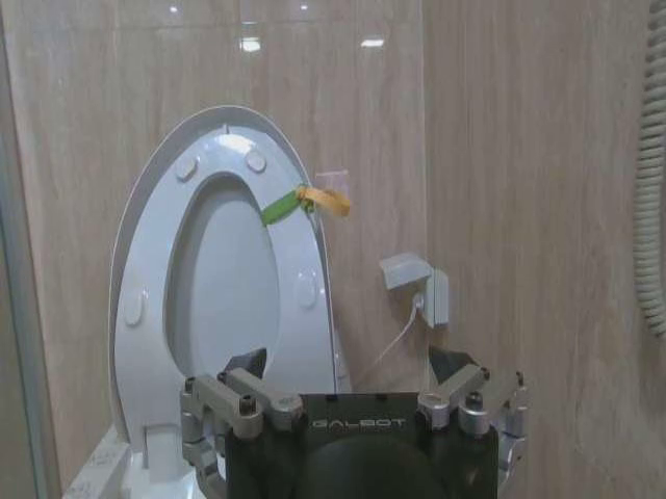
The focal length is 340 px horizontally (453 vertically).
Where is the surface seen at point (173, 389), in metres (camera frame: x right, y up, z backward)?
(-0.273, -0.168, -0.563)

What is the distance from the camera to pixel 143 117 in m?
0.858

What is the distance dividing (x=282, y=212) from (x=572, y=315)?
0.445 metres

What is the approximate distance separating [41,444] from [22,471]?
0.179 feet

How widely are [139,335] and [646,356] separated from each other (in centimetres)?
67.6

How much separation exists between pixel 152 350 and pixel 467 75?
0.697 m

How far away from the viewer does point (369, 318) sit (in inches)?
37.70

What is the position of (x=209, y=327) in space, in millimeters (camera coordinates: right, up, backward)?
(-236, -101, -629)

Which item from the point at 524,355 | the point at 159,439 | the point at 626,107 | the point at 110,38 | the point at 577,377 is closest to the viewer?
the point at 626,107

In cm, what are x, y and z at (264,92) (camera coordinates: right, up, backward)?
(-18.5, 32.2, -87.6)

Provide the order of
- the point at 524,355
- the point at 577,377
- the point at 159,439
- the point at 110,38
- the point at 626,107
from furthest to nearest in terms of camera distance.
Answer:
the point at 110,38 → the point at 159,439 → the point at 524,355 → the point at 577,377 → the point at 626,107

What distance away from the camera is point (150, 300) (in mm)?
568

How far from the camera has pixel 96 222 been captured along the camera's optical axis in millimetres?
875

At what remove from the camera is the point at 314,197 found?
0.570m

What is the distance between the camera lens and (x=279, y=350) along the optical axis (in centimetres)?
56.4

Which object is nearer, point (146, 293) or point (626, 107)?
point (626, 107)

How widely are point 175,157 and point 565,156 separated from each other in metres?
0.626

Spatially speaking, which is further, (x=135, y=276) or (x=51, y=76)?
(x=51, y=76)

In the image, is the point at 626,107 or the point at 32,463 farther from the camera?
the point at 32,463

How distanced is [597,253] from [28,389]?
1239mm

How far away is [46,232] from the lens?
86.9cm

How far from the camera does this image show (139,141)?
0.864 meters

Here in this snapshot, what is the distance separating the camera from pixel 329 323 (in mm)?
565
